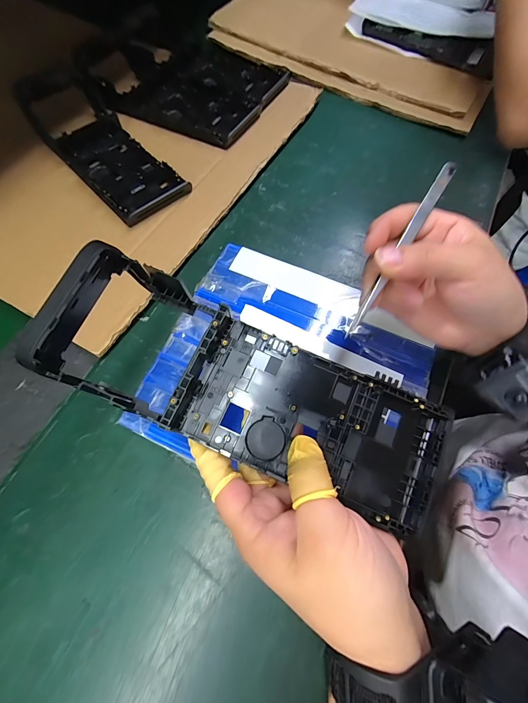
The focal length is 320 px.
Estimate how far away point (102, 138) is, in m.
0.327
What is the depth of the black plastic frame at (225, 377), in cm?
18.0
